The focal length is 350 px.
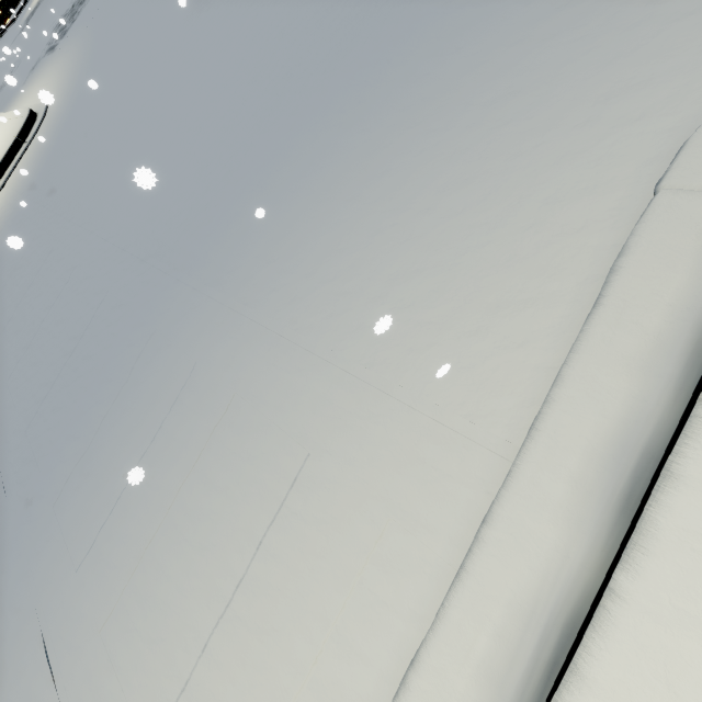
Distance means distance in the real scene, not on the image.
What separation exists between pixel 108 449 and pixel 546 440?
341 cm

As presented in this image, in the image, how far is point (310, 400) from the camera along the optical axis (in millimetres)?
2166

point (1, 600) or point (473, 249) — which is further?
point (1, 600)

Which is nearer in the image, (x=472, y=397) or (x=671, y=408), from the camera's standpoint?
(x=671, y=408)

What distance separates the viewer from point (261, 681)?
176 centimetres

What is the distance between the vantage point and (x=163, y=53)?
6285 millimetres

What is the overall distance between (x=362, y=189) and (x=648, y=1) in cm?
182

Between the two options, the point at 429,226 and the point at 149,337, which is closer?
the point at 429,226

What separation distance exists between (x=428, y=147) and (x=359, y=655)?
114 inches

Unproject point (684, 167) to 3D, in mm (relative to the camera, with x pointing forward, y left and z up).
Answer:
(1490, -1418, 780)

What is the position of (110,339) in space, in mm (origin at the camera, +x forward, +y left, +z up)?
(3730, 2559, 122)

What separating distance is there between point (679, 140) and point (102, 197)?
6665 mm

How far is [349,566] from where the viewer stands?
172 centimetres

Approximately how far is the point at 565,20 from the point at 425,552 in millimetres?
3143

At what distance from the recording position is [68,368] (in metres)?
4.03

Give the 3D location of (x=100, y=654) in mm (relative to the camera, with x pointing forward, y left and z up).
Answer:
(2363, 1688, -2042)

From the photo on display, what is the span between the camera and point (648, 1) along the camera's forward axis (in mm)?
1912

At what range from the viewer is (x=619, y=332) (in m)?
1.41

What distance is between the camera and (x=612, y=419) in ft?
4.38

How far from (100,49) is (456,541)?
13.9 meters

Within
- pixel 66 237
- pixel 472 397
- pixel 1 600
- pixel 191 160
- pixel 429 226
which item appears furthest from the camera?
pixel 66 237

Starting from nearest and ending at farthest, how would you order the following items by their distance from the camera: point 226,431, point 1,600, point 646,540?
point 646,540, point 226,431, point 1,600

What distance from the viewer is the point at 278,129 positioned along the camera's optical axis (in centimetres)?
341
